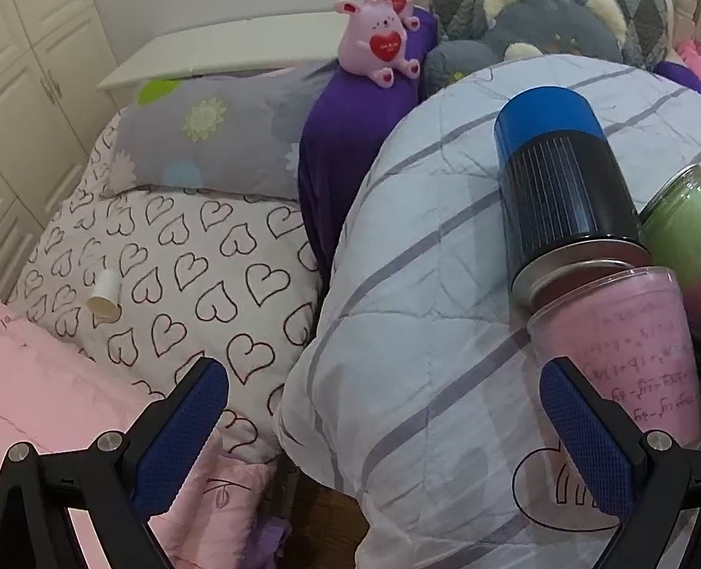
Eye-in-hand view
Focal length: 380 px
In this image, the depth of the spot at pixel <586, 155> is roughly 13.6 cm.
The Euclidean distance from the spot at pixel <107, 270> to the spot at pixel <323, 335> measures 75.7 cm.
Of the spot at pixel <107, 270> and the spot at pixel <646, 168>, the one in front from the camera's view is the spot at pixel <646, 168>.
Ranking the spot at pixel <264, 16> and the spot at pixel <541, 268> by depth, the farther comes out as the spot at pixel <264, 16>.
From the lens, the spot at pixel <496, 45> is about 66.1 cm away.
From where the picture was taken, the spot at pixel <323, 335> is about 20.4 cm away.
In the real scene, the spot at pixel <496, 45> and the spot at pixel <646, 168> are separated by 63.8 cm, point to point.
